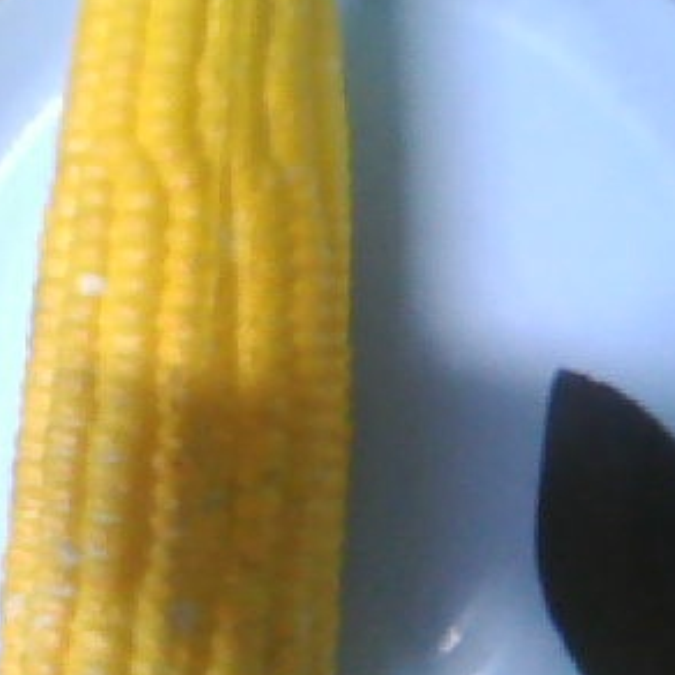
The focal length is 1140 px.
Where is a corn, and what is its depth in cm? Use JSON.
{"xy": [179, 481], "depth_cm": 14.2}
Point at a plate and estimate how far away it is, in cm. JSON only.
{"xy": [590, 197], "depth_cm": 16.7}
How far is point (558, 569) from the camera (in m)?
0.115
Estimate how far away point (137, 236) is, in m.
0.151
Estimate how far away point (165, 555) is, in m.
0.140
